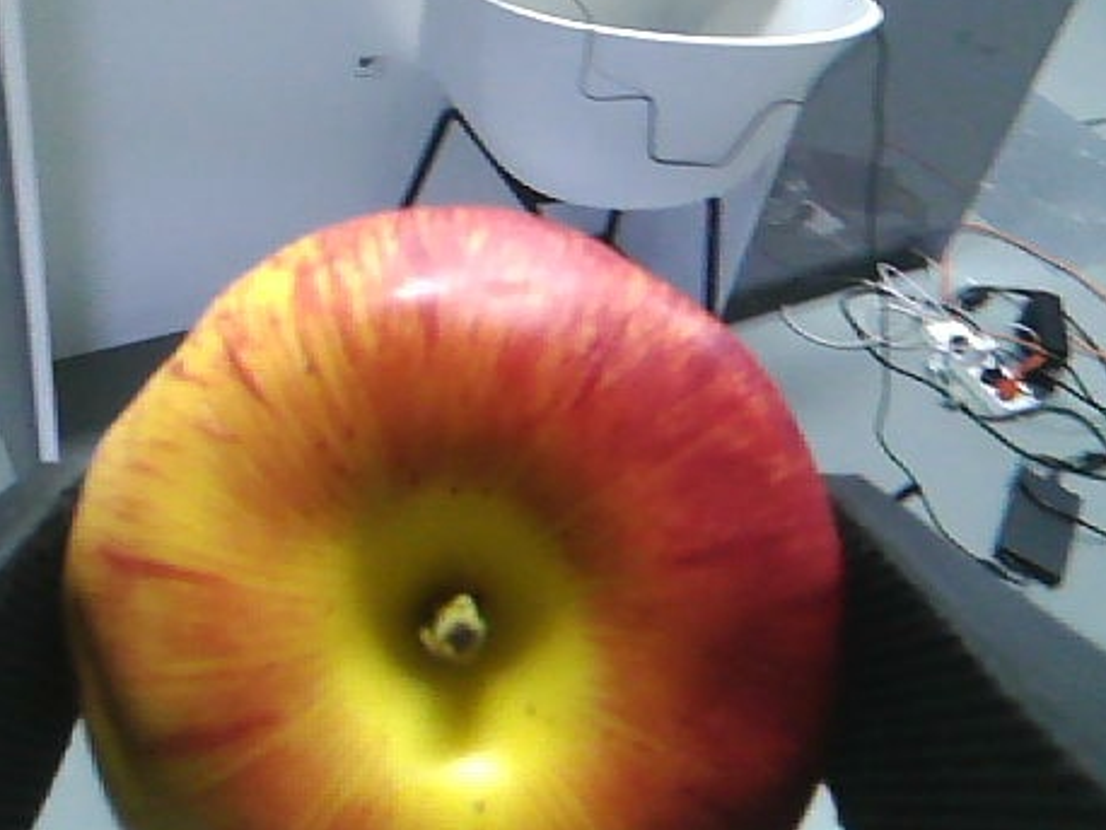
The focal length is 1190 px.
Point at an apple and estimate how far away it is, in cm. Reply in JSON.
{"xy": [455, 442], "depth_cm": 10.3}
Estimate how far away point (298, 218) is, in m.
1.876
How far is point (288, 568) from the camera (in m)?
0.099
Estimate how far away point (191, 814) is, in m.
0.096
